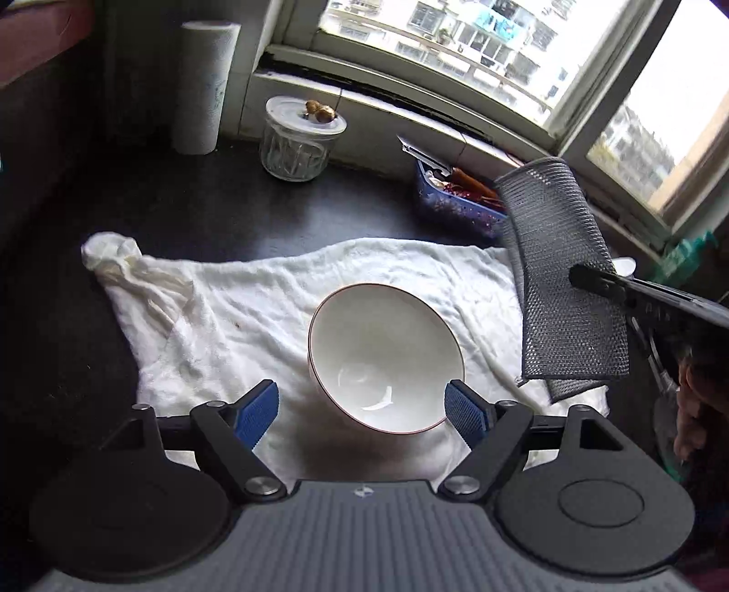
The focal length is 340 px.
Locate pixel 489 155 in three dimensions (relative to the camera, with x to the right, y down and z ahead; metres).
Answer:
(0.201, -0.234, 0.478)

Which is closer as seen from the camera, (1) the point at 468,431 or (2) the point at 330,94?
(1) the point at 468,431

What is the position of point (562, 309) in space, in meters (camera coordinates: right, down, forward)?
(0.134, 0.004, 0.201)

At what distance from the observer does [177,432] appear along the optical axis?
0.285 ft

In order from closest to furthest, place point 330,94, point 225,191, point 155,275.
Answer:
point 155,275 < point 225,191 < point 330,94

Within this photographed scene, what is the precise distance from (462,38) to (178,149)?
0.480 m

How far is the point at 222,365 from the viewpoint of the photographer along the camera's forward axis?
22.9 cm

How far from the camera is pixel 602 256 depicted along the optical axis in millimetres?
177

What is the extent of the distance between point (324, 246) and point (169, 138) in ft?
0.866

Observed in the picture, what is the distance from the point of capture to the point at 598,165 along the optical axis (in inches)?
21.32

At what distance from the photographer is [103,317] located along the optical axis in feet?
0.722

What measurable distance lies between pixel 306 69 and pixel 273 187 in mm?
208

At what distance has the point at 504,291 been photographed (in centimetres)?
40.8

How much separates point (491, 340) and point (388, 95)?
1.254 ft

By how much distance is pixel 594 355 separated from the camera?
0.180m

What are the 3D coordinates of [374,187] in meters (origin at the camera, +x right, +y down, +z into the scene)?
(0.018, -0.162, 0.456)

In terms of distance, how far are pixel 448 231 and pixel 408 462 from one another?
12.40 inches

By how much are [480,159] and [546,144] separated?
0.197 metres

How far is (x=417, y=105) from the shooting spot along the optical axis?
1.507 ft

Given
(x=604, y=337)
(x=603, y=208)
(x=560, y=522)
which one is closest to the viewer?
(x=560, y=522)

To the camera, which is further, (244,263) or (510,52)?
(510,52)

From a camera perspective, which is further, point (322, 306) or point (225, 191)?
point (225, 191)

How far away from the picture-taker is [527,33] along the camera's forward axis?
404 millimetres
